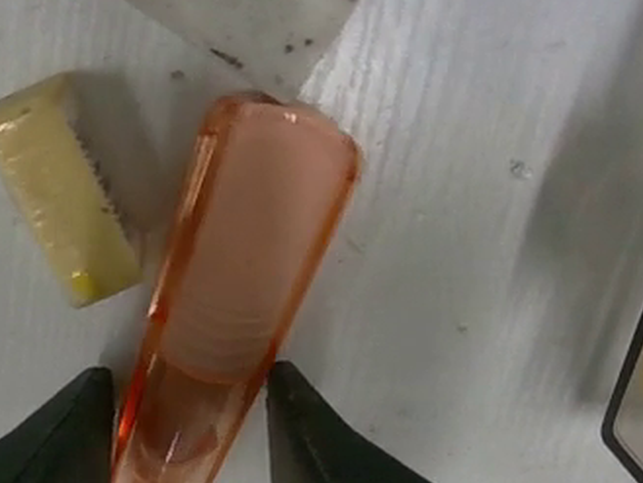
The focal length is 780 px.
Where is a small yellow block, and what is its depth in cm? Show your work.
Location: (59, 192)
Edge pixels: (20, 92), (102, 298)
Apparent span = √((102 - 20)² + (298 - 92)²) = 222 px
Actual span ≈ 3.3 cm
Depth = focal length · actual span / apparent span = 780 · 3.3 / 222 = 11.6 cm
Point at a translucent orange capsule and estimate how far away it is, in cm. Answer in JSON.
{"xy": [272, 176], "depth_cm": 12.5}
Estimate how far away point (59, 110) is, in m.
0.111
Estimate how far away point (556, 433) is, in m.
0.165
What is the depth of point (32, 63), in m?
0.128
